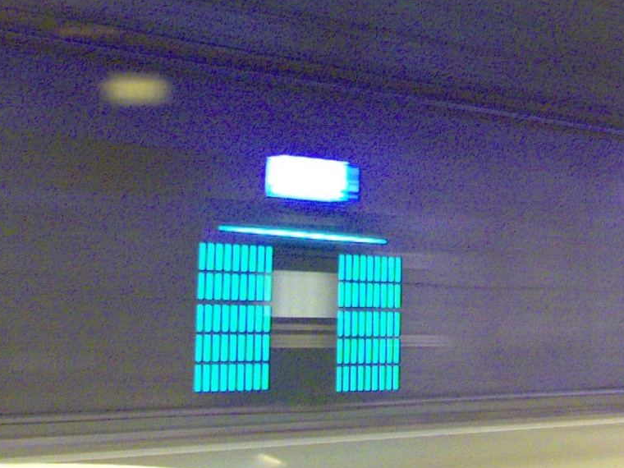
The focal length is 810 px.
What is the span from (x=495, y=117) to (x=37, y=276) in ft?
21.3

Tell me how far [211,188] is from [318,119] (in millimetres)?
1721

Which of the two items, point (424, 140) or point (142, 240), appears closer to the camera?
point (142, 240)

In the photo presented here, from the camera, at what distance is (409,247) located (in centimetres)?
1134

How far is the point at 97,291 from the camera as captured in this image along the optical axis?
10.0 m

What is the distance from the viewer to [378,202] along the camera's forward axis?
11.3 meters

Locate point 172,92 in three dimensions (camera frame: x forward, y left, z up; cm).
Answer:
(1053, 162, 162)

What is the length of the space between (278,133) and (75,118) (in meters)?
2.35

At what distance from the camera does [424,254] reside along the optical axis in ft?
37.4

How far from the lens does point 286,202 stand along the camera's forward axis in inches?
428

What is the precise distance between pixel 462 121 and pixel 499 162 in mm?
837

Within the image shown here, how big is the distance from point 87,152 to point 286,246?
2548 millimetres

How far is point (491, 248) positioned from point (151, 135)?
4.83 m

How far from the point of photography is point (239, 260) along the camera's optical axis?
10583 millimetres

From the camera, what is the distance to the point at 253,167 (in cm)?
1076

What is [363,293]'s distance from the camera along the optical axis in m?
11.1

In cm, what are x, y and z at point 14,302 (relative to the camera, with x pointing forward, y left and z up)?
(972, 318, -75)

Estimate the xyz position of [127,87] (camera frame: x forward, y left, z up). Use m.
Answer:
(10.36, 2.08, 1.63)

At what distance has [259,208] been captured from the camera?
10.7m

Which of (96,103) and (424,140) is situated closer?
(96,103)

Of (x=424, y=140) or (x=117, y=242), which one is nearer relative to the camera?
(x=117, y=242)
